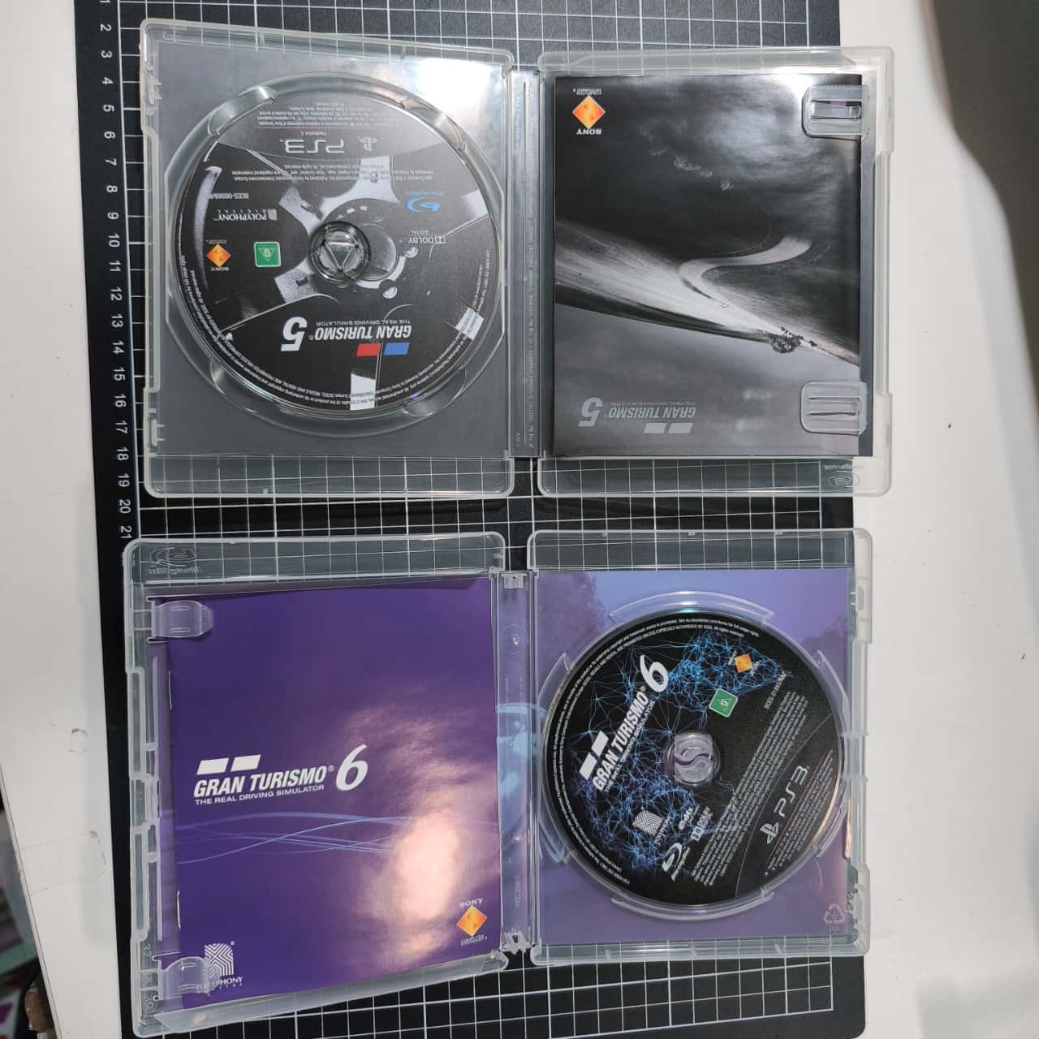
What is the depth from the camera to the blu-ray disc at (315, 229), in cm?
34.5
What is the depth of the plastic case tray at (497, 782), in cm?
35.4
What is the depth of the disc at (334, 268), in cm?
34.5
